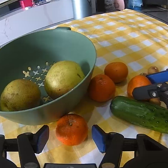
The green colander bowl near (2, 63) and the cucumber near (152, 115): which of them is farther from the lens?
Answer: The green colander bowl
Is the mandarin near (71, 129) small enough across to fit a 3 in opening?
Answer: Yes
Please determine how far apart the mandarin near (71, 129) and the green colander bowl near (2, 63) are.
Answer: 7.5 in
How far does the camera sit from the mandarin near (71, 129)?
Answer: 6.2 in
